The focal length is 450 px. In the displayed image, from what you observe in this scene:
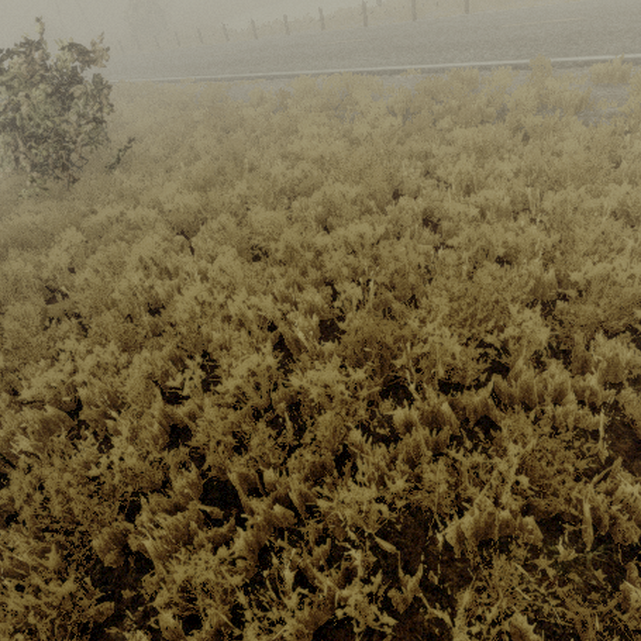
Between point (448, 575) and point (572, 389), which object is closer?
point (448, 575)

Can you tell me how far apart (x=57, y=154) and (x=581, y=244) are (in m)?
10.3

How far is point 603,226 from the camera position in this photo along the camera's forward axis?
5.26 meters

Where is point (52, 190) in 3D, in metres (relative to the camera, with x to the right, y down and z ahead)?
(-5.86, -2.84, 9.61)

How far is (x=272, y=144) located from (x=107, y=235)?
4138 mm

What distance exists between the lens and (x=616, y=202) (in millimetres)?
5626

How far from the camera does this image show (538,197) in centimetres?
596

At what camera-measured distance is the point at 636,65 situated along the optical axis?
9543mm

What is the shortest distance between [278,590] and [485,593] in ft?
4.52

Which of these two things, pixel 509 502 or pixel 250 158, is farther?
pixel 250 158

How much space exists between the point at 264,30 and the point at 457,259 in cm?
2760

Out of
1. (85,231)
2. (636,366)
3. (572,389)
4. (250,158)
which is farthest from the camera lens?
(250,158)

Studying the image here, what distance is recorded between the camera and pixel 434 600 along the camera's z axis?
2.95m

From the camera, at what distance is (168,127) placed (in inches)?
498

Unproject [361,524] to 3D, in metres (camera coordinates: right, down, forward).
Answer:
(0.28, 1.45, 3.24)

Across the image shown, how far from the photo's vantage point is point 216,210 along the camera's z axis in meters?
7.43

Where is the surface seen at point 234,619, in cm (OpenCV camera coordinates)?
(-59, 202, 306)

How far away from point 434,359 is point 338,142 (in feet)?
19.7

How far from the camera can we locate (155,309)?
20.3 ft

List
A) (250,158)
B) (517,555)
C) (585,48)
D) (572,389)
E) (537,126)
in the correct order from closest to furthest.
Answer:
(517,555) < (572,389) < (537,126) < (250,158) < (585,48)

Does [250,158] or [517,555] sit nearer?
[517,555]

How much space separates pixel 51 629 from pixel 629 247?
587 cm

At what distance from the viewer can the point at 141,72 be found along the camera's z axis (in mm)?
22724
